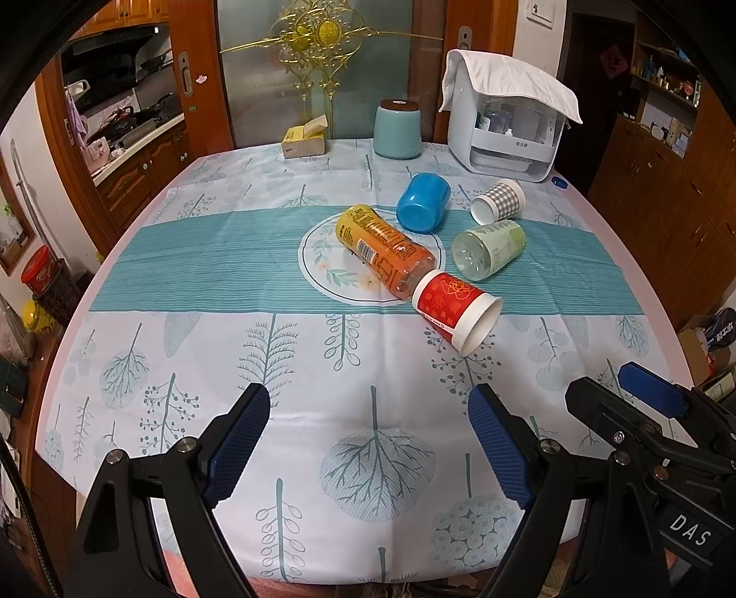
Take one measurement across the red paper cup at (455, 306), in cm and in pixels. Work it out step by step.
True span ≈ 5.9 cm
Edges: (434, 328), (475, 286)
Span in pixels = √((475 - 434)² + (328 - 286)²) = 59 px
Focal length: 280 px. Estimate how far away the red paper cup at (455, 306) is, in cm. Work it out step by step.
Depth = focal length · true span / span in pixels = 280 · 5.9 / 59 = 28.0 cm
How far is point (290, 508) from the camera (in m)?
0.19
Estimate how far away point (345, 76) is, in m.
0.57
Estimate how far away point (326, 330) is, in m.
0.31
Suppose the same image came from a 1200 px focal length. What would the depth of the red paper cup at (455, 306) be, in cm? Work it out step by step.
Depth = focal length · true span / span in pixels = 1200 · 5.9 / 59 = 120.0 cm
